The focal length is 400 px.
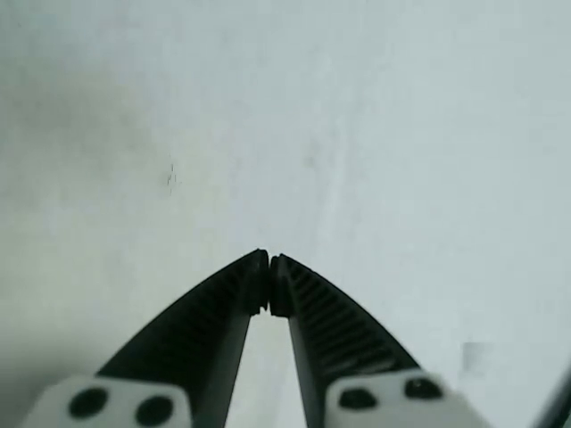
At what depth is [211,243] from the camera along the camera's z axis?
26.1 cm

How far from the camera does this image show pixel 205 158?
257 mm

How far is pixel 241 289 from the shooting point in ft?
0.368

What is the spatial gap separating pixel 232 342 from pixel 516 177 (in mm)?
265

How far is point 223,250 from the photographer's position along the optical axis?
0.863 ft

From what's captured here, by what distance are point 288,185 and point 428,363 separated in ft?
0.533

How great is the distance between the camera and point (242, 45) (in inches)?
10.08

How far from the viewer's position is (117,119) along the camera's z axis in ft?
0.817

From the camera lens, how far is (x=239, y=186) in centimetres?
26.1

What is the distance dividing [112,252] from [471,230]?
24.1 centimetres

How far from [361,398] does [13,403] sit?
0.858 ft

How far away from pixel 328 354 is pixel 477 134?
0.244m

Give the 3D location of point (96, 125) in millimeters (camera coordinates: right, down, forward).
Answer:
(-112, -51, 248)

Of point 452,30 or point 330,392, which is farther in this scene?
point 452,30

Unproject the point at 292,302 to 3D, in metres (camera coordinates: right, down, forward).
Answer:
(0.003, 0.025, 0.108)

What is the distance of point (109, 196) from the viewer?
0.823 feet

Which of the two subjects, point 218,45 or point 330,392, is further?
point 218,45

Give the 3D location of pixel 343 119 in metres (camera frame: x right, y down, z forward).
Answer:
(0.041, -0.059, 0.267)

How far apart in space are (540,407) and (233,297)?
1.049 ft

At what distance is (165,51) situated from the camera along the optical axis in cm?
25.0

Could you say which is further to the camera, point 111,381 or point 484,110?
point 484,110
